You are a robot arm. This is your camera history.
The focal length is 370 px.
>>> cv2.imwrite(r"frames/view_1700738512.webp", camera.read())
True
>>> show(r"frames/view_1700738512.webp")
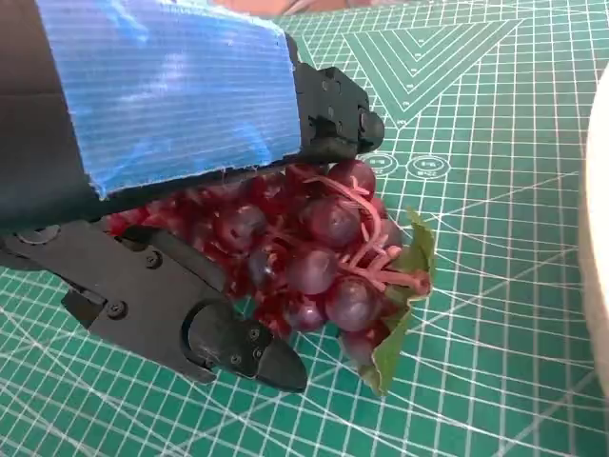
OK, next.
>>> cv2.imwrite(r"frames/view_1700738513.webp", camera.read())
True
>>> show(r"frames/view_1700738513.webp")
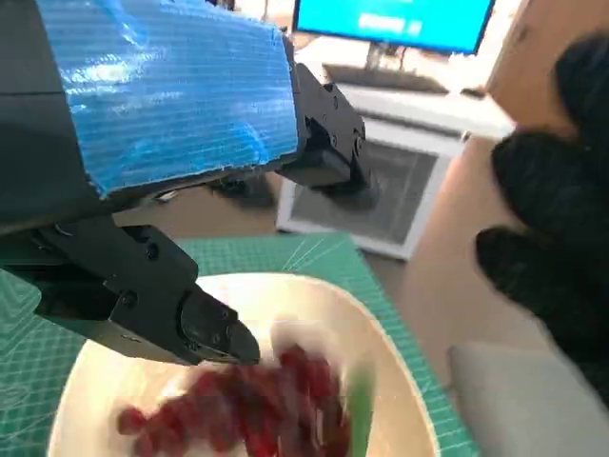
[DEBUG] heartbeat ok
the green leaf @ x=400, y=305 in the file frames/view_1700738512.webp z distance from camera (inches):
5
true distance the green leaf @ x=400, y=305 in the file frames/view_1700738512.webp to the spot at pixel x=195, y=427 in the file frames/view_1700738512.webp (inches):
3
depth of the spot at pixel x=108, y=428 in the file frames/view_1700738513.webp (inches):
10
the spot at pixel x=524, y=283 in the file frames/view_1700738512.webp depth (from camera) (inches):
5
